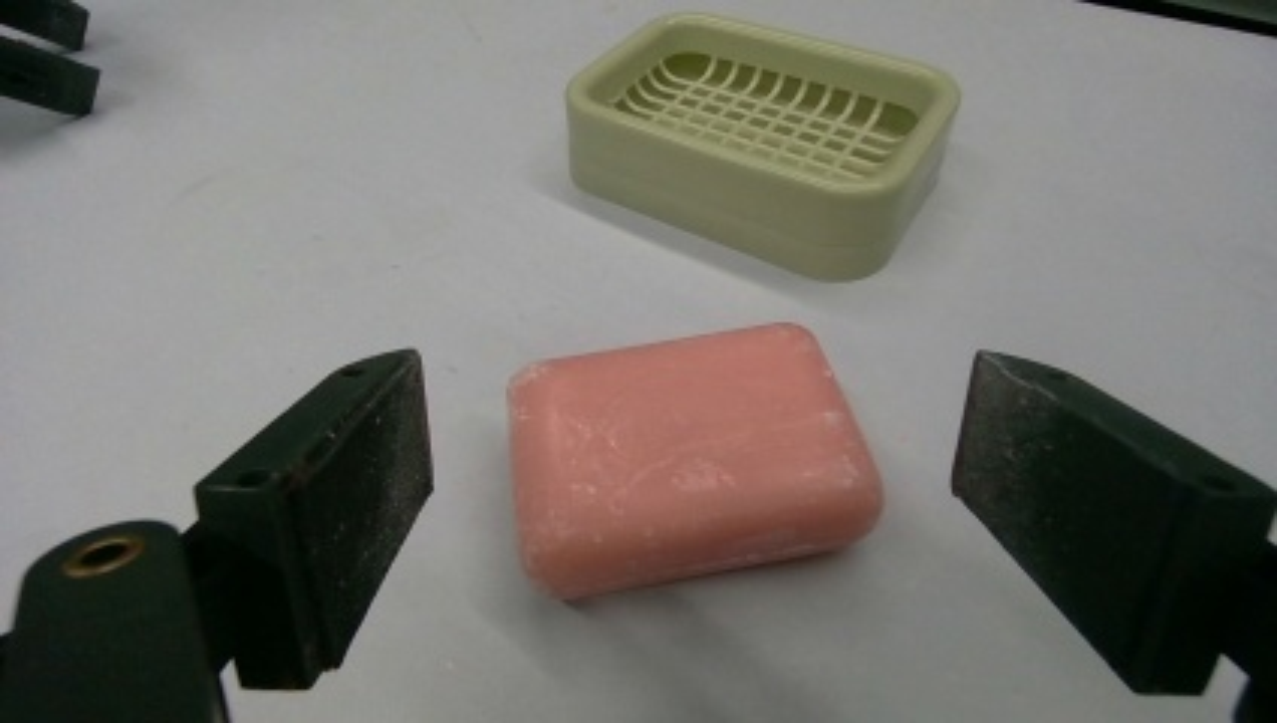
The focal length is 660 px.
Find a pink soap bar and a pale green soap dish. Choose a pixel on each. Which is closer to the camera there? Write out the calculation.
Pink soap bar: pixel (694, 453), depth ≈ 13.7 cm
Pale green soap dish: pixel (763, 137), depth ≈ 23.2 cm
Compare the depths: 13.7 < 23.2
Answer: pink soap bar
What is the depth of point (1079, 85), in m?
0.27
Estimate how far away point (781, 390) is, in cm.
14.6
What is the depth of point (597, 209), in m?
0.24
